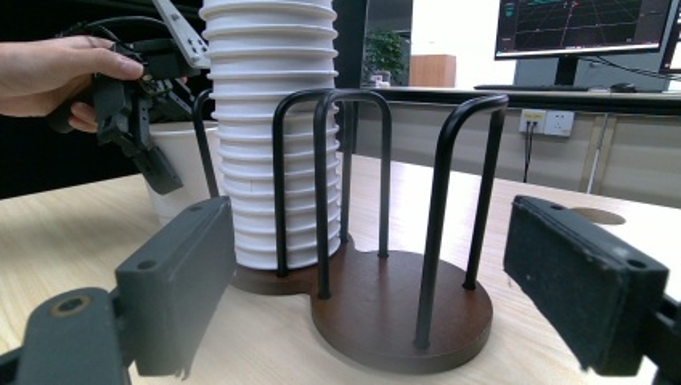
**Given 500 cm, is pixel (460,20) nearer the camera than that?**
yes

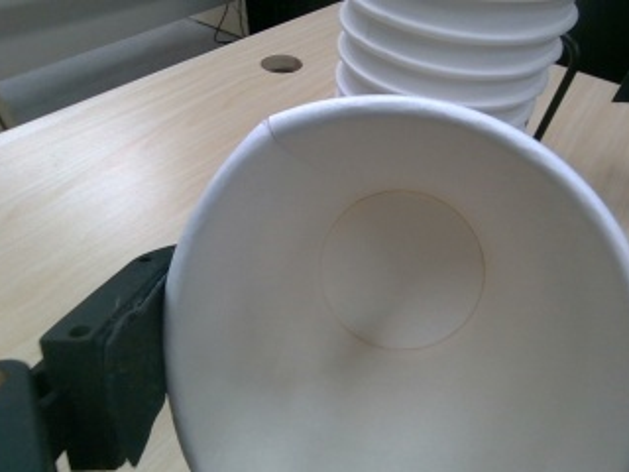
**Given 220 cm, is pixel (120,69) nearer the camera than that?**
yes

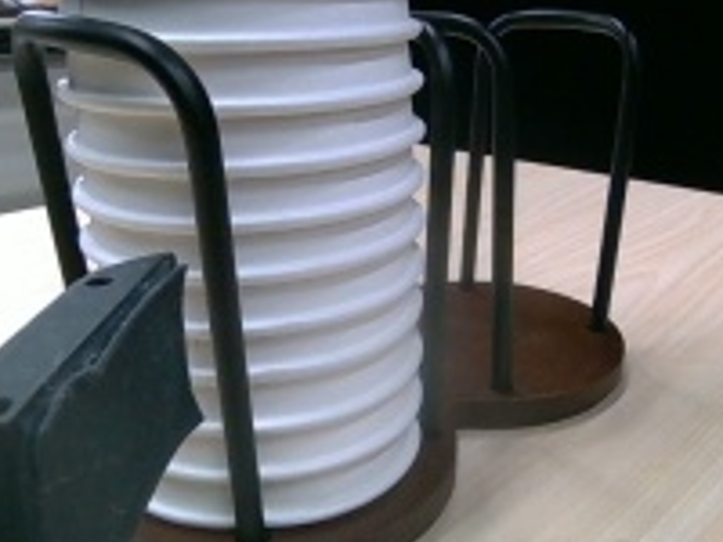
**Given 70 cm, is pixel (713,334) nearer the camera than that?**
yes

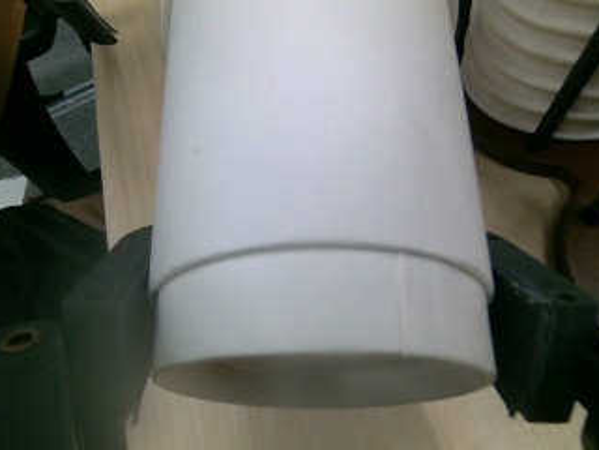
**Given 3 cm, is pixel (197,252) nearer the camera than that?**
no

